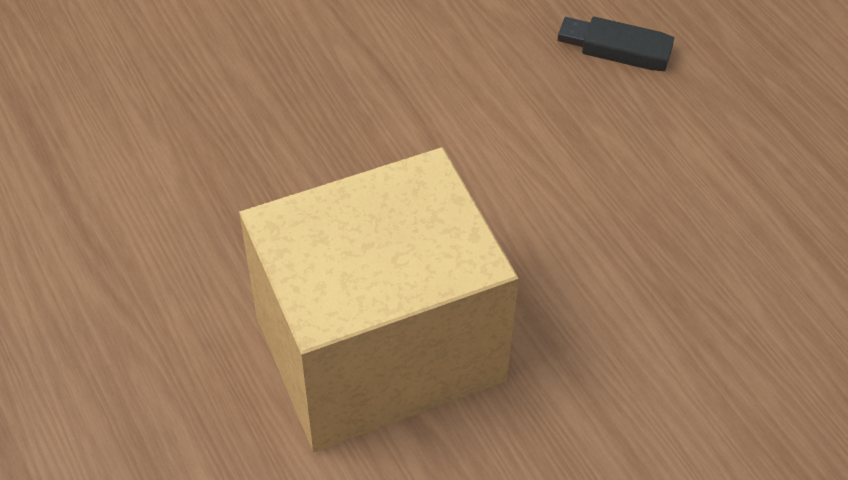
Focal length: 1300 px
Question: depth of the box at x=380, y=296
Answer: 416 mm

Question: What is the Euclidean distance between the USB stick at x=618, y=42 and the box at x=380, y=296?
Answer: 208 mm

Question: Camera-to-USB stick at x=618, y=42 range?
Answer: 567 mm

Question: Work out how far the spot at pixel x=422, y=200 is from the camera's viewpoint.
Answer: 440 mm

